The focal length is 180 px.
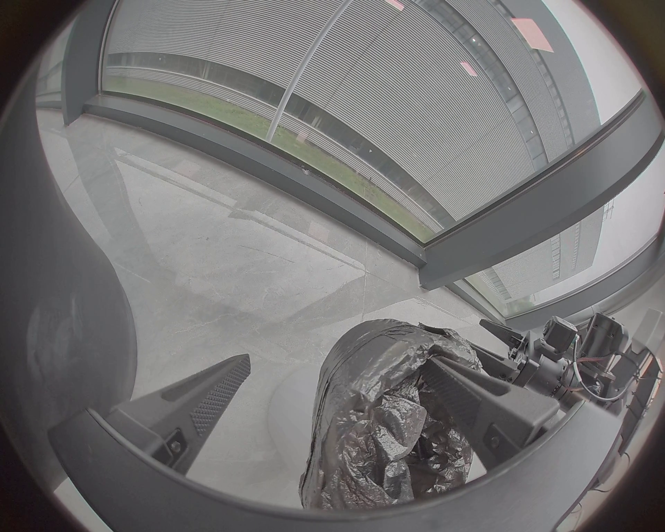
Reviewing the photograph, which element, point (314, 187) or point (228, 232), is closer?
point (228, 232)

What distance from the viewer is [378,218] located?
553 millimetres

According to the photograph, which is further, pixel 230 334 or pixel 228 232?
pixel 228 232

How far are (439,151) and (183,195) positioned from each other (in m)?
0.611

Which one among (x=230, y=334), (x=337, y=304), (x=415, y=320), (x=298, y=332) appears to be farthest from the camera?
(x=415, y=320)

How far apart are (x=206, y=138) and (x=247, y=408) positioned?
0.576 metres

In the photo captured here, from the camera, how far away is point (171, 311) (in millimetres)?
223

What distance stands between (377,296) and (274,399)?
13.61 inches

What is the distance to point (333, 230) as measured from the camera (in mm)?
488

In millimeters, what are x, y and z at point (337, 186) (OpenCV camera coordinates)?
(15, -234, 498)

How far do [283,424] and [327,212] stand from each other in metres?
0.495

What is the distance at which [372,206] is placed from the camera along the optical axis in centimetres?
54.8

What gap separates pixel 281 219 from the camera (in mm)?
413

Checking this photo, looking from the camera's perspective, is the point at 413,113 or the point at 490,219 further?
the point at 490,219

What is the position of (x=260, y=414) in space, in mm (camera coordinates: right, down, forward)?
(-118, 242, 231)

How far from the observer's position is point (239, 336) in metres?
0.270

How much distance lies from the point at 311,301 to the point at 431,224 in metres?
0.495

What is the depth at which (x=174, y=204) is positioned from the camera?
0.281m

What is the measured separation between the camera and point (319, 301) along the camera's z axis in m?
0.381

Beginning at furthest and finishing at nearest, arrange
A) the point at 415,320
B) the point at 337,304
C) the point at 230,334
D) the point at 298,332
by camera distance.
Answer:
the point at 415,320, the point at 337,304, the point at 298,332, the point at 230,334

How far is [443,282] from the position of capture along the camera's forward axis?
1.873 feet

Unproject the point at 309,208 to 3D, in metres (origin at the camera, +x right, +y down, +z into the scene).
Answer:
(-0.062, -0.160, 0.474)

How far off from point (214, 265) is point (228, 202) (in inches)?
6.09
